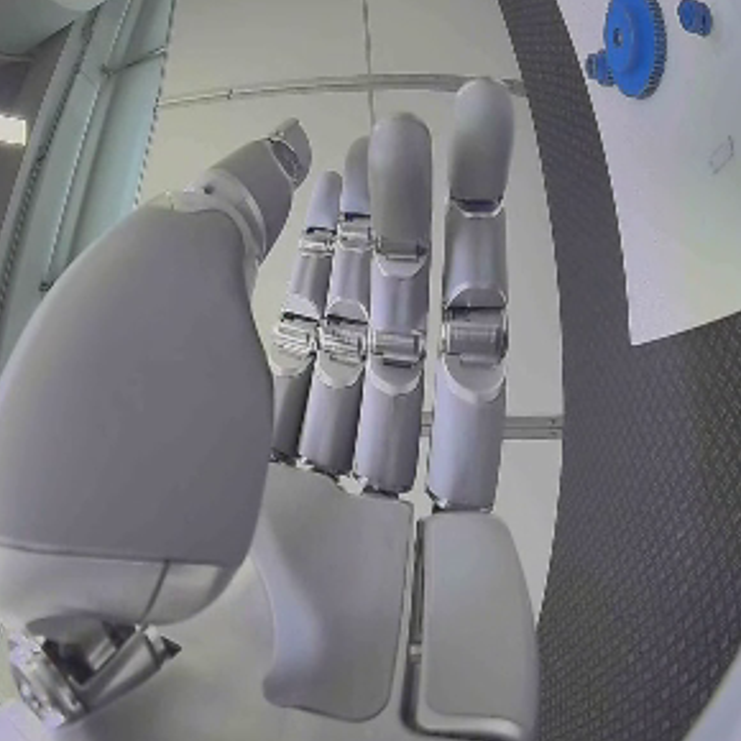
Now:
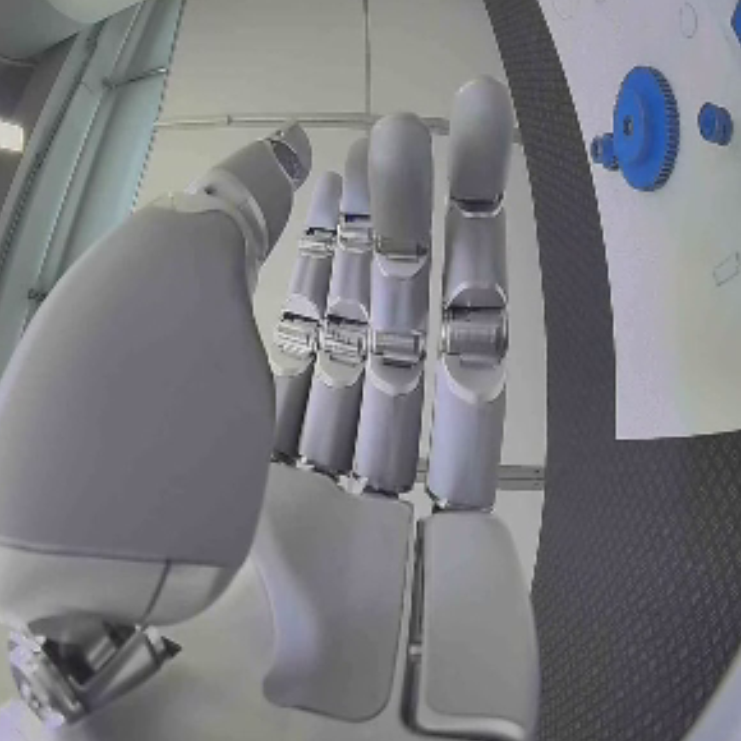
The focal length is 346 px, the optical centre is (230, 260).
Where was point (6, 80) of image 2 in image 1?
[4, 75]
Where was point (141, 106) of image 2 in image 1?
[141, 90]
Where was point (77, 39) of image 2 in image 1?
[73, 28]
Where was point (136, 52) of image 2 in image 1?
[133, 35]
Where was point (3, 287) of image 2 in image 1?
[14, 281]
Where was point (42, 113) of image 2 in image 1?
[42, 105]
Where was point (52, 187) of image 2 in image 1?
[57, 178]
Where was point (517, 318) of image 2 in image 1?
[527, 268]
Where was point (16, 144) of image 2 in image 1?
[19, 137]
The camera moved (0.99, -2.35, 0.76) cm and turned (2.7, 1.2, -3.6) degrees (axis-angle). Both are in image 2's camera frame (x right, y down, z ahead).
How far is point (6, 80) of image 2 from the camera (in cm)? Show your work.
Same point in image 1: (4, 75)
Lens distortion: too large to triangulate
Depth by eye ≈ 175.1 cm
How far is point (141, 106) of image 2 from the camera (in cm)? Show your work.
Same point in image 1: (141, 90)
Lens distortion: too large to triangulate
Depth by eye ≈ 179.3 cm
